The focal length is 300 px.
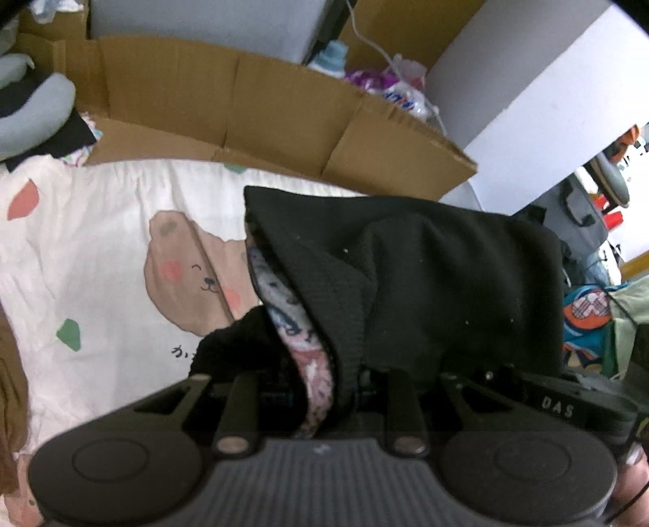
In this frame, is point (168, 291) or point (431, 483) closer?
point (431, 483)

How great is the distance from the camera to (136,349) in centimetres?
34.7

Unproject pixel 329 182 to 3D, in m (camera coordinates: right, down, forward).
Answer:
(0.013, -0.205, 0.585)

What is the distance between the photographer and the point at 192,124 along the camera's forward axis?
49.8 centimetres

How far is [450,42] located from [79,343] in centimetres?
91.6

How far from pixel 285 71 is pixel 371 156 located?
21.6 cm

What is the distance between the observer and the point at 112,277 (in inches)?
14.30

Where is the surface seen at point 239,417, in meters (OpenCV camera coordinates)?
(-0.021, 0.034, 0.068)

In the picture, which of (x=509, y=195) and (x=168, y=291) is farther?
(x=509, y=195)

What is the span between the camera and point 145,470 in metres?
0.044

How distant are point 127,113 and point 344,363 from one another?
693mm

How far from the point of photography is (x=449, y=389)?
0.079 meters

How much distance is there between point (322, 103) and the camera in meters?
0.432

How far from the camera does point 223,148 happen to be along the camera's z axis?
1.748 feet

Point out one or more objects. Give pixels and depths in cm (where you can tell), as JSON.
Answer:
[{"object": "bear-print sheet", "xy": [102, 243], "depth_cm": 37.1}, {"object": "black garment", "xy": [426, 275]}]

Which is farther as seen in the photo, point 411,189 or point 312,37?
point 411,189

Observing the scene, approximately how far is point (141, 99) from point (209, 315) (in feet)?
1.537

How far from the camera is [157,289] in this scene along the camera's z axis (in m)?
0.387
